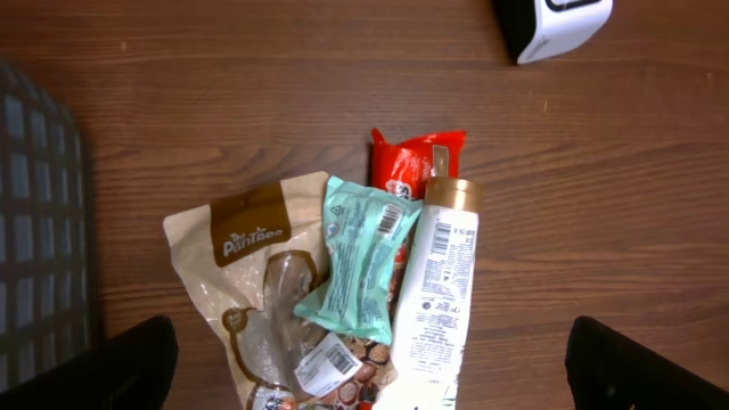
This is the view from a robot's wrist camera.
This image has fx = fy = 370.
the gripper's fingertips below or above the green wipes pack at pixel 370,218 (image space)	below
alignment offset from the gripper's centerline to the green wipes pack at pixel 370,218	0.1 inches to the right; 2.9 inches down
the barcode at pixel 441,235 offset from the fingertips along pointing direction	7.5 inches
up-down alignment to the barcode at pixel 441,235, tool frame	3.2 inches down
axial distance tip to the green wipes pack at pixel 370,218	8.1 inches
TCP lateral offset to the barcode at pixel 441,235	2.4 inches to the right
